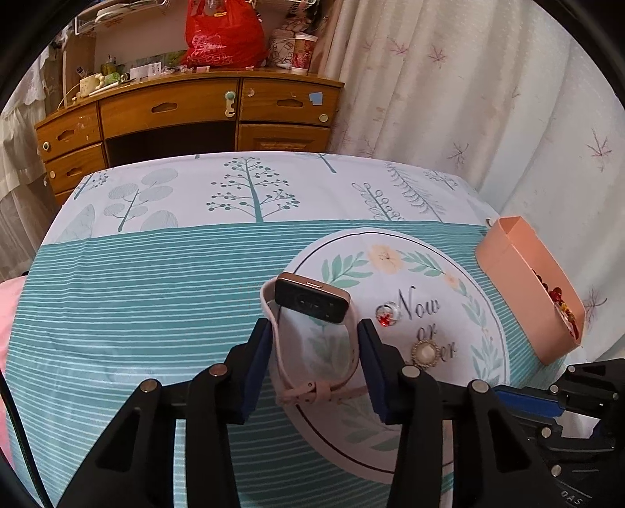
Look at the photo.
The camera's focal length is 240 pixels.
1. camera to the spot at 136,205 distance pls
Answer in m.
0.181 meters.
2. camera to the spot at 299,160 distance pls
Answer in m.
0.283 meters.
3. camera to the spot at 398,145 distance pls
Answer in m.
0.543 meters.
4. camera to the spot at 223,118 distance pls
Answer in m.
0.636 meters.
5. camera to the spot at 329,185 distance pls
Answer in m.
0.255 meters.
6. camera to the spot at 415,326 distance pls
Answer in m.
0.155 meters.
